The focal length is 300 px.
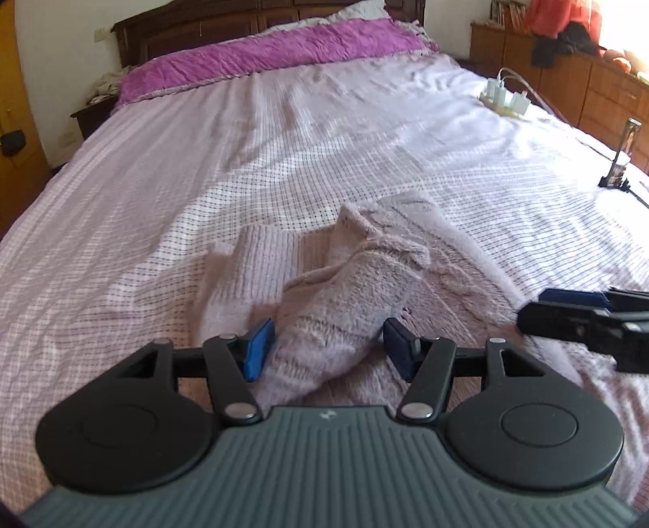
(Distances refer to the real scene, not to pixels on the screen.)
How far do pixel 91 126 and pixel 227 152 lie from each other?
1.575 metres

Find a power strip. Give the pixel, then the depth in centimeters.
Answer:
(505, 97), 71.4 centimeters

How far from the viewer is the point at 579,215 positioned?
1.028ft

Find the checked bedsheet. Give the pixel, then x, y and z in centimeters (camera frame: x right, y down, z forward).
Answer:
(162,195), at (-24.8, -8.1, 39.7)

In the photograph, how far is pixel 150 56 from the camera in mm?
1347

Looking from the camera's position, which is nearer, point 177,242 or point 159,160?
point 177,242

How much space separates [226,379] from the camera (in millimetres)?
70

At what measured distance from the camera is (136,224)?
0.340 meters

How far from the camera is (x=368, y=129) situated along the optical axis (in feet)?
1.720

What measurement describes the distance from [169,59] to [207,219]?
4.147 ft

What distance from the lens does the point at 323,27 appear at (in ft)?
4.321

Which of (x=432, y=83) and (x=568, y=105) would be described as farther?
(x=568, y=105)

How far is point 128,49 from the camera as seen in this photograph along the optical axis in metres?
1.298

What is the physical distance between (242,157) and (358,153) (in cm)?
18.0

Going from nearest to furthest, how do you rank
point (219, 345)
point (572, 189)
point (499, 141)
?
point (219, 345), point (572, 189), point (499, 141)

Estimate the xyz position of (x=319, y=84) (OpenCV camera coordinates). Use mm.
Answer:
(-31, -532, 870)

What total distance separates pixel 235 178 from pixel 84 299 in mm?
240

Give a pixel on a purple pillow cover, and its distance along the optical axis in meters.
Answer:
(264, 56), 1.138 meters

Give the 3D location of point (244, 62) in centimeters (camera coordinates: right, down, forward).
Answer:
(-37.1, -82.9, 111.7)

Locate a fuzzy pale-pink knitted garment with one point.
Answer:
(353, 276)

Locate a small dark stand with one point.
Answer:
(618, 162)

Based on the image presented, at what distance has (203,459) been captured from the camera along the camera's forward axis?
0.043 m
